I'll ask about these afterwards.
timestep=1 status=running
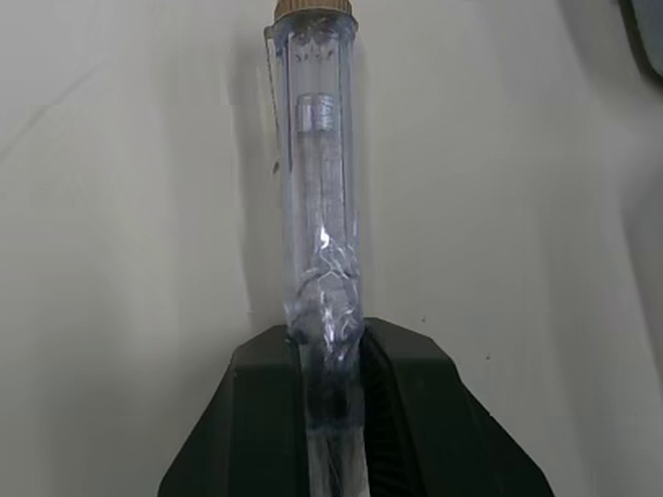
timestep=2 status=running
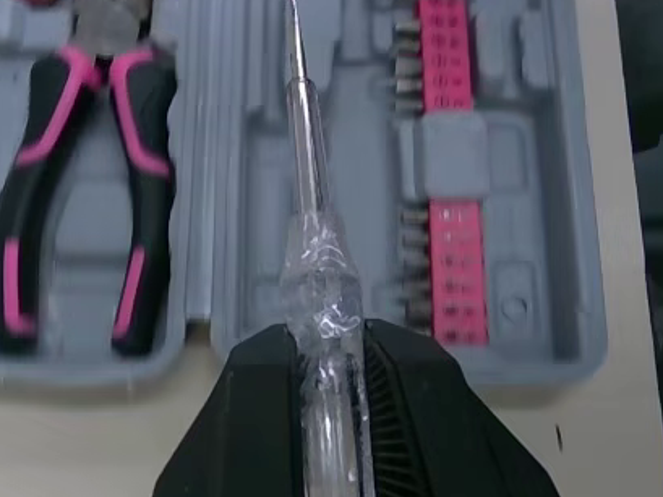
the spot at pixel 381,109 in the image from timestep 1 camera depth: 11.6 centimetres.
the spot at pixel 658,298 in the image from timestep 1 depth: 12.0 centimetres.
